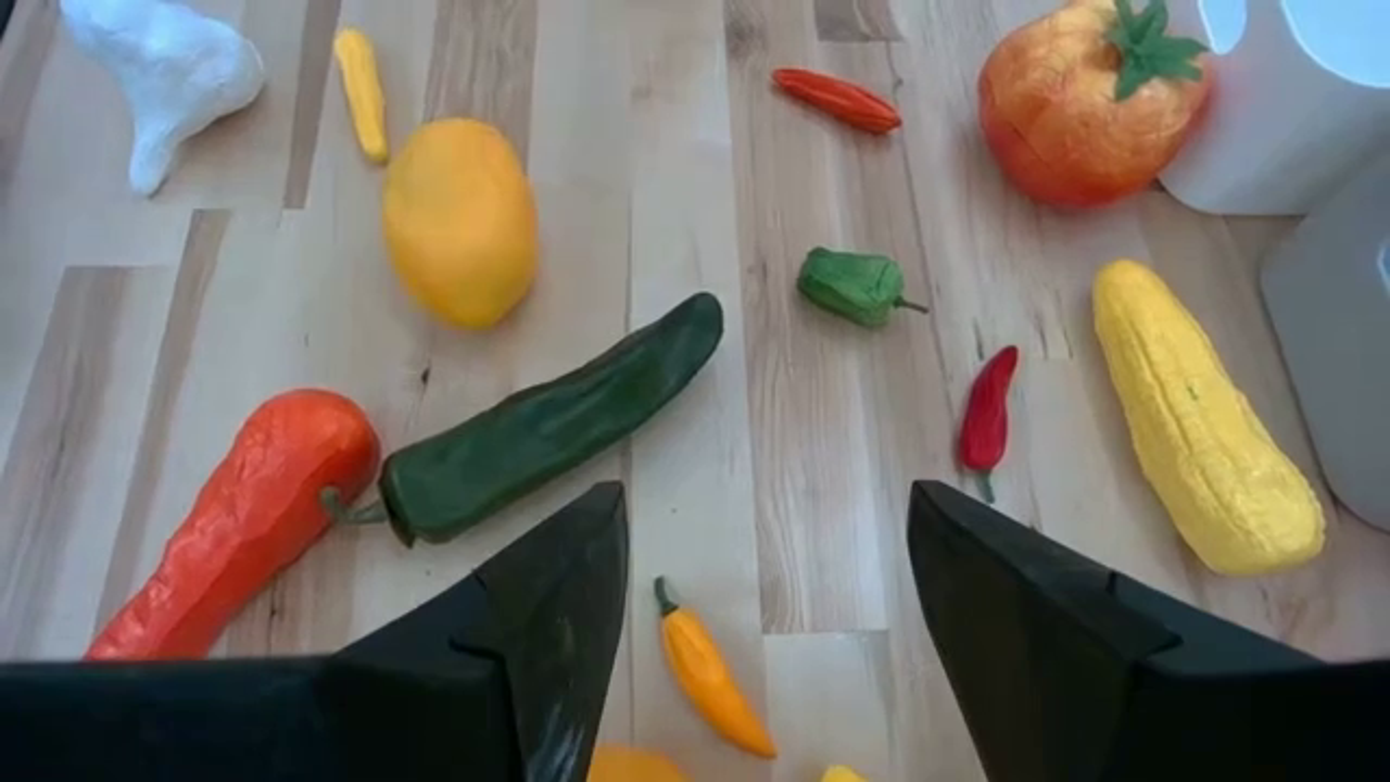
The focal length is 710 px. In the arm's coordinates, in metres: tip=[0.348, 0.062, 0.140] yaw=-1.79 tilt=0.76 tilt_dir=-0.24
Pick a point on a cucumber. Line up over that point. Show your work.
Cucumber: pixel (548, 420)
Where the gripper would land: (727, 613)
Offset right in the image ≈ -0.059 m
Offset up in the image ≈ 0.057 m
Image right, in the arm's axes = (cos(yaw), sin(yaw)) = (cos(-1.79), sin(-1.79)) = (-0.217, -0.976)
Image up, in the arm's axes = (-sin(yaw), cos(yaw)) = (0.976, -0.217)
Move = offset right * image right + offset up * image up = -0.059 * (-0.217, -0.976) + 0.057 * (0.976, -0.217) = (0.068, 0.045) m
Target = tip + move = (0.348, 0.062) + (0.068, 0.045) = (0.416, 0.107) m
Length of the move = sqrt(0.068^2 + 0.045^2) = 0.082 m
Already lined up (within 0.02 m)? 0.082 >= 0.02, so no
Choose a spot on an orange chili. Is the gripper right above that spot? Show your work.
Orange chili: pixel (711, 672)
Where the gripper would land: (727, 613)
Offset right in the image ≈ -0.006 m
Offset up in the image ≈ -0.019 m
Image right, in the arm's axes = (cos(yaw), sin(yaw)) = (cos(-1.79), sin(-1.79)) = (-0.217, -0.976)
Image up, in the arm's axes = (-sin(yaw), cos(yaw)) = (0.976, -0.217)
Move = offset right * image right + offset up * image up = -0.006 * (-0.217, -0.976) + (-0.019) * (0.976, -0.217) = (-0.017, 0.010) m
Target = tip + move = (0.348, 0.062) + (-0.017, 0.010) = (0.331, 0.072) m
Length of the move = sqrt((-0.017)^2 + 0.010^2) = 0.01972 m
Lined up (within 0.02 m)? 0.01972 < 0.02, so yes
